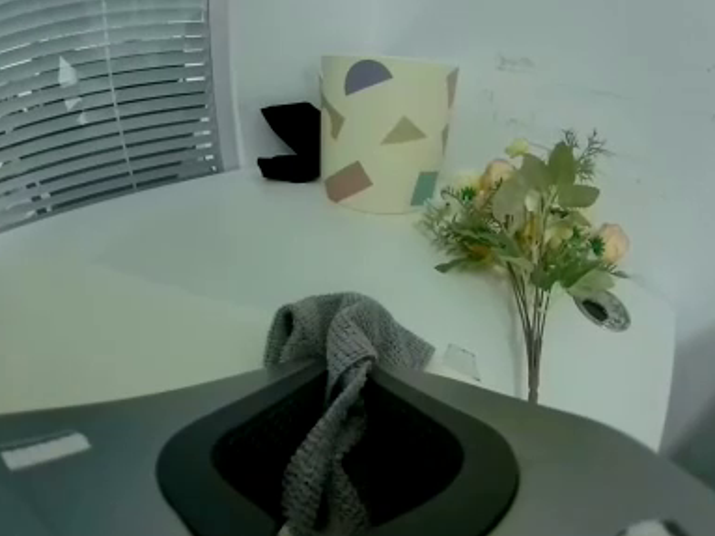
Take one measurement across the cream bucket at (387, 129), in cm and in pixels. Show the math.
Actual span ≈ 17.8 cm
Opposite edges: (383, 214), (389, 59)
Apparent span = √((389 - 383)² + (214 - 59)²) = 155 px
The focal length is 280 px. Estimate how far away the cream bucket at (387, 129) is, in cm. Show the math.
Depth = focal length · actual span / apparent span = 280 · 17.8 / 155 = 32.2 cm
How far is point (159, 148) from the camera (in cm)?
40.7
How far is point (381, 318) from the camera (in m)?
0.12
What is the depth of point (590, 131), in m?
0.25
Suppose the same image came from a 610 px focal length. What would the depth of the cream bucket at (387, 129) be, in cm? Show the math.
Depth = focal length · actual span / apparent span = 610 · 17.8 / 155 = 70.1 cm
